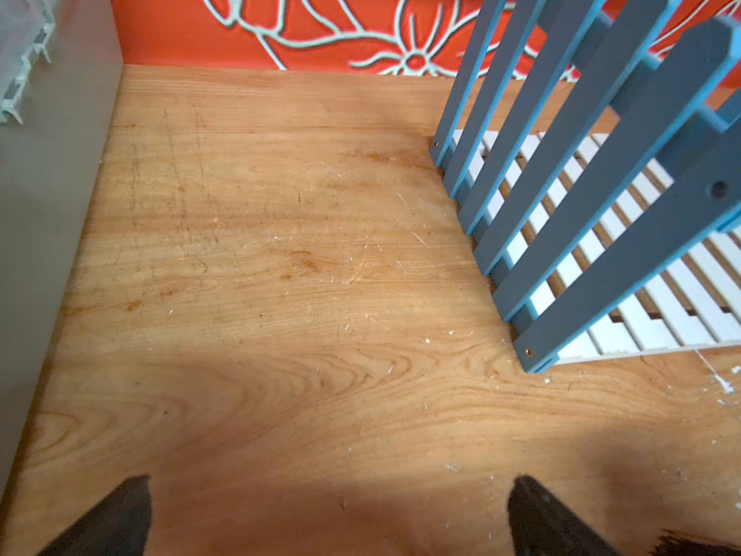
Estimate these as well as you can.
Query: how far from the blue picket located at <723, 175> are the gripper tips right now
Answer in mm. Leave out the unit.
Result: 157
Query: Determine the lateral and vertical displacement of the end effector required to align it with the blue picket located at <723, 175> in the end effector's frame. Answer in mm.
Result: right by 131, up by 65
